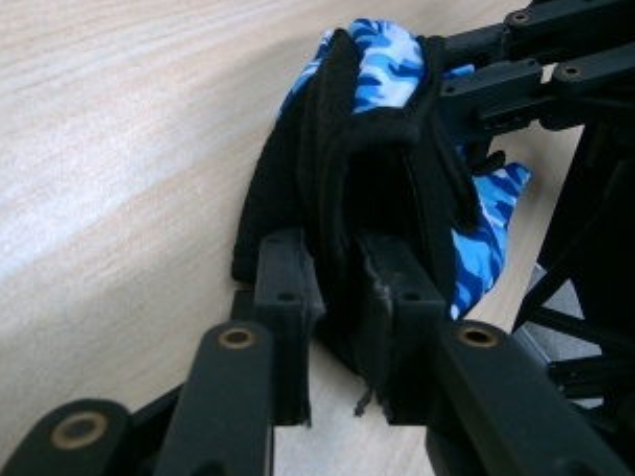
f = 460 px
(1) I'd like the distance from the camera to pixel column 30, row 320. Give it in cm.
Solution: 8.1 cm
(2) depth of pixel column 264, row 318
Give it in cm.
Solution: 7.0 cm
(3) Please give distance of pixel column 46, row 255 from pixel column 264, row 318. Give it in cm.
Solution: 4.8 cm
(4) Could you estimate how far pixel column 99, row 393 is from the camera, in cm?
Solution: 8.4 cm
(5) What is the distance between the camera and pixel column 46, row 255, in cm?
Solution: 8.6 cm
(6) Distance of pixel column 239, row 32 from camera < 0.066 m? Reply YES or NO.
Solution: NO
